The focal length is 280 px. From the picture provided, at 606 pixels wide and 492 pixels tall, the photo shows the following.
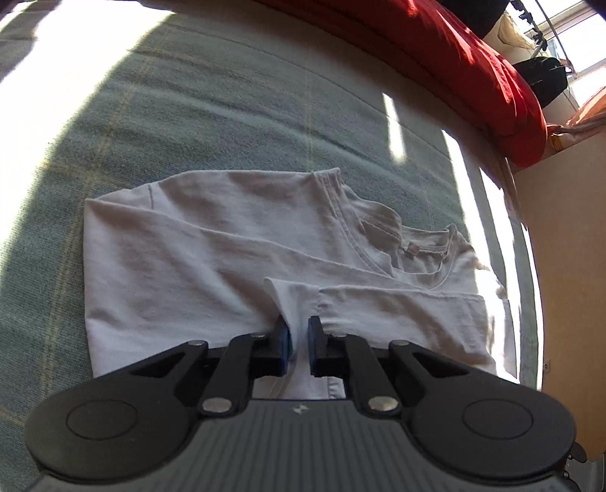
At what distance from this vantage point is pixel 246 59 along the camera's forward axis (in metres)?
0.232

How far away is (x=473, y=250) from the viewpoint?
12.50 inches

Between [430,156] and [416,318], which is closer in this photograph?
[416,318]

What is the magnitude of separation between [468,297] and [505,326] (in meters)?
0.127

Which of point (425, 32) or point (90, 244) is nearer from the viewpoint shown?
point (90, 244)

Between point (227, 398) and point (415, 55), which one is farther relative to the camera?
point (415, 55)

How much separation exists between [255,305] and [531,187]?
1979 millimetres

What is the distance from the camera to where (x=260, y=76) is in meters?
0.233

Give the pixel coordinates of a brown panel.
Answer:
(564, 265)

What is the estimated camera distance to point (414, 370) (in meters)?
0.073

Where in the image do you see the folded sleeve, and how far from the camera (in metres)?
(292, 299), 0.165 metres

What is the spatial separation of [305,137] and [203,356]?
0.206 meters

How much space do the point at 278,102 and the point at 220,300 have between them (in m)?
0.186

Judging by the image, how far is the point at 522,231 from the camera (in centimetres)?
55.9

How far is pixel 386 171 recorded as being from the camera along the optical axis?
0.917 ft

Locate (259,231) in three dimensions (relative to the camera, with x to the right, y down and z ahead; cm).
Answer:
(-2.6, -1.6, 18.3)

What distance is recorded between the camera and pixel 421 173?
12.54 inches

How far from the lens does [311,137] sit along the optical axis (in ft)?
0.789

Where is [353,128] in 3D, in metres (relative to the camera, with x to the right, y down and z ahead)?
(0.056, -0.136, 0.276)

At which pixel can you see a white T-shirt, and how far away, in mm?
[189,246], 154 mm
